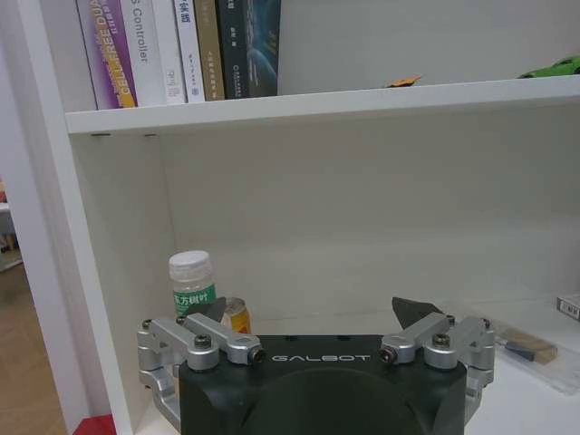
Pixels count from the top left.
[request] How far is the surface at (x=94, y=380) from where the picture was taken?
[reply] approximately 652 mm
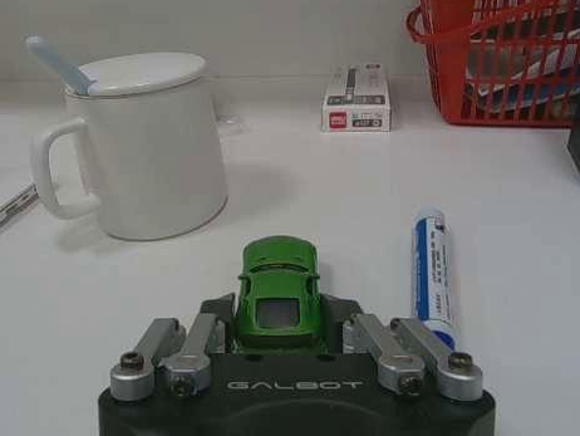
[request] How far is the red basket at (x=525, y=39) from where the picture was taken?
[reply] approximately 364 mm
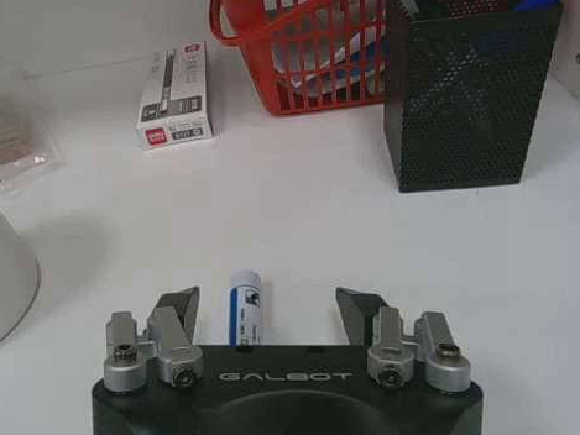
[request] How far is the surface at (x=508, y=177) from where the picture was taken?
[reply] approximately 300 mm
